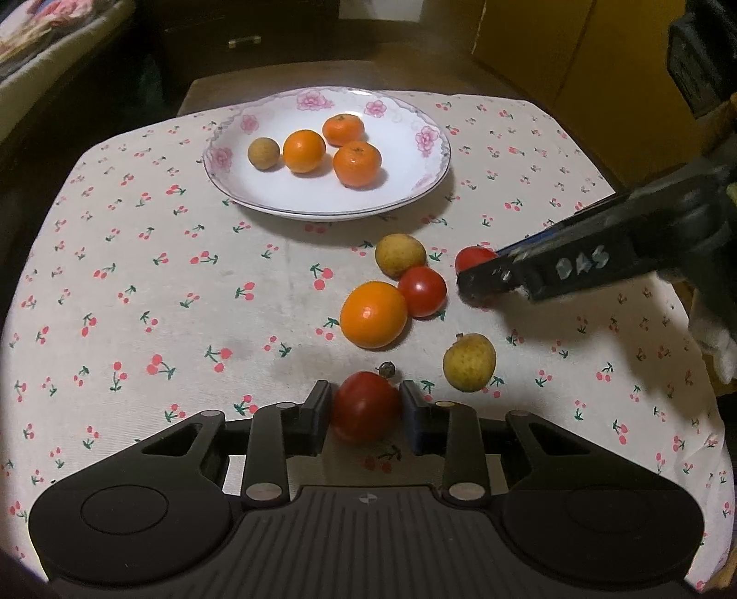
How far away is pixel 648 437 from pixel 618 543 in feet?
0.701

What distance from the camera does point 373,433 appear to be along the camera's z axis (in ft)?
0.459

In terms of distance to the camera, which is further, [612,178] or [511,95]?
[511,95]

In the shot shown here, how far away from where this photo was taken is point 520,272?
129 millimetres

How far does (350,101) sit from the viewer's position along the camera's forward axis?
285 mm

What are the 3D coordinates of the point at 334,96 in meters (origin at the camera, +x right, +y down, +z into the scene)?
(-0.032, -0.205, 0.284)

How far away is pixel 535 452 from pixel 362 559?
5.0 centimetres

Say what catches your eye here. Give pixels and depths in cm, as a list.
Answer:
- plate [429, 138]: 25.8 cm
- tomato [423, 291]: 18.8 cm
- cloth [138, 285]: 19.4 cm

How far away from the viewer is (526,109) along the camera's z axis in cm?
36.2

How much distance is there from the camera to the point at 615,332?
213 millimetres

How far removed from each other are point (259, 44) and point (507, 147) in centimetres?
88.4

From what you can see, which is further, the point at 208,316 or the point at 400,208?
the point at 400,208

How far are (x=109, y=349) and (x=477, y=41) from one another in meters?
1.264

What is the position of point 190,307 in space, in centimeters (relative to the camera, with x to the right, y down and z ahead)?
(-10.8, -0.2, 19.1)

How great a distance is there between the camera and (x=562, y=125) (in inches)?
27.55

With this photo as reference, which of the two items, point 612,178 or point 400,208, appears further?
point 612,178

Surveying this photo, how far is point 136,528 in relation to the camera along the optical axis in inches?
1.67

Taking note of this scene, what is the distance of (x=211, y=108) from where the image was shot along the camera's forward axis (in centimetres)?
33.9
